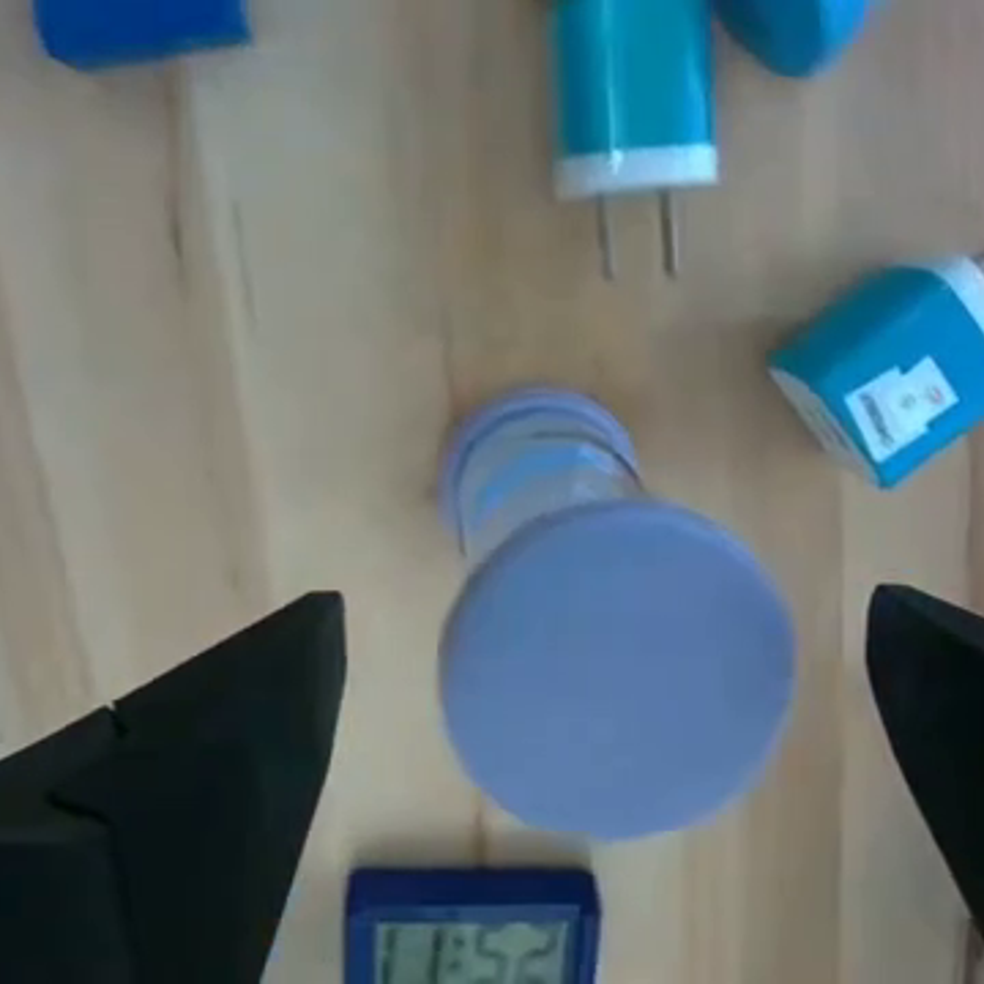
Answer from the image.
My fingers reach the purple hourglass @ (613, 657) once I move 0.002m to the left, 0.002m down and 0.001m back.
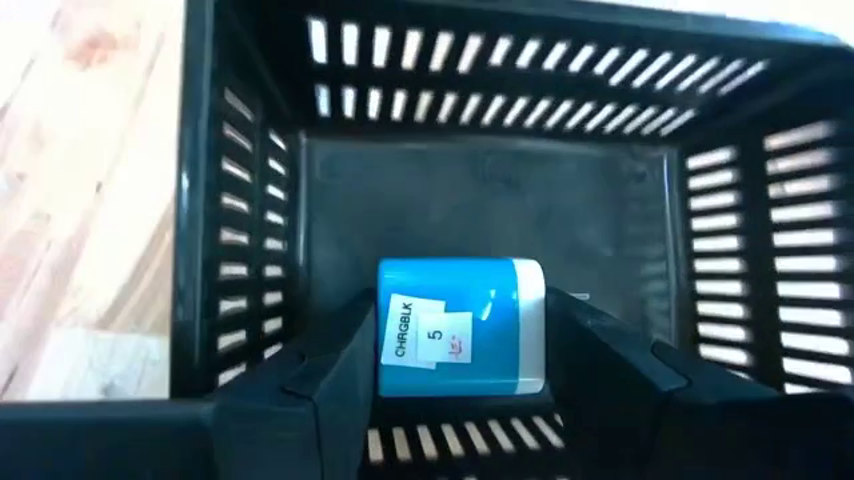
My fingers reach the black tray @ (240, 200) once I move 0.054m to the left, 0.028m up and 0.003m forward.
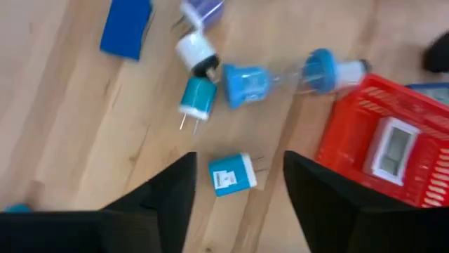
My fingers reach the blue sand timer once I move 0.051m to the right, 0.017m up and 0.149m forward.
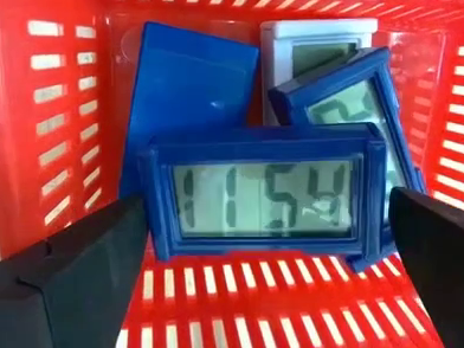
My fingers reach the red tray @ (44, 111) once I move 0.054m to the left, 0.033m up and 0.014m back.
